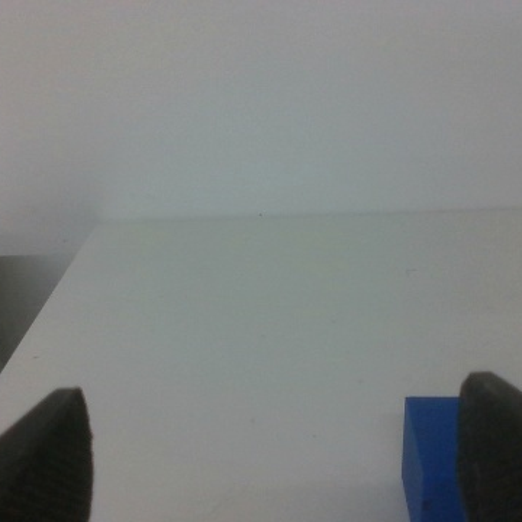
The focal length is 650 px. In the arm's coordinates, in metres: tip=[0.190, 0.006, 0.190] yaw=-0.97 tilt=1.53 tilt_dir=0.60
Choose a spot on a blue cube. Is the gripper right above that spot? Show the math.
Blue cube: pixel (429, 453)
Spot straight below the gripper: below the picture
Error right in the picture ≈ 0.062 m
Error up in the picture ≈ 0.117 m
Picture right, in the arm's axes = (cos(yaw), sin(yaw)) = (cos(-0.97), sin(-0.97)) = (0.565, -0.825)
Picture up, in the arm's axes = (-sin(yaw), cos(yaw)) = (0.825, 0.565)
Move = error right × picture right + error up × picture up = 0.062 × (0.565, -0.825) + 0.117 × (0.825, 0.565) = (0.132, 0.015) m
Target = tip + move = (0.190, 0.006) + (0.132, 0.015) = (0.322, 0.021) m
Distance to move = √(0.132² + 0.015²) = 0.133 m
Lined up (within 0.02 m)? 0.133 ≥ 0.02, so no
